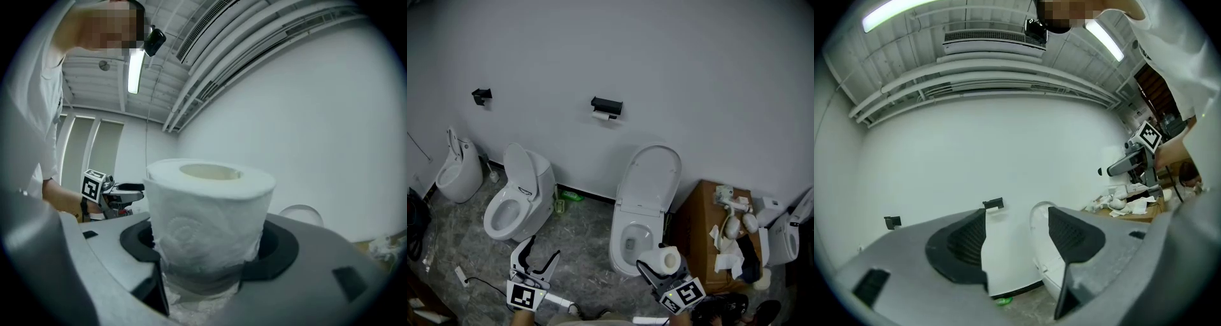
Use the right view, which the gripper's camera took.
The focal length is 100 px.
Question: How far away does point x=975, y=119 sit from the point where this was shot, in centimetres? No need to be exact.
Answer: Looks like 117 cm.

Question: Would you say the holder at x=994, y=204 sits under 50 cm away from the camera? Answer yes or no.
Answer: no

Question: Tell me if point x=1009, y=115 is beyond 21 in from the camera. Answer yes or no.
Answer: yes

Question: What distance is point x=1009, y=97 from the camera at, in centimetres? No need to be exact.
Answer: It's roughly 142 cm from the lens.

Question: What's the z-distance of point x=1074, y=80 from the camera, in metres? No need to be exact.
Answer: The camera is 1.24 m from point x=1074, y=80.

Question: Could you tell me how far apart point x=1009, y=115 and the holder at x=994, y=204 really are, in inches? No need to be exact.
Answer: Around 44 in.

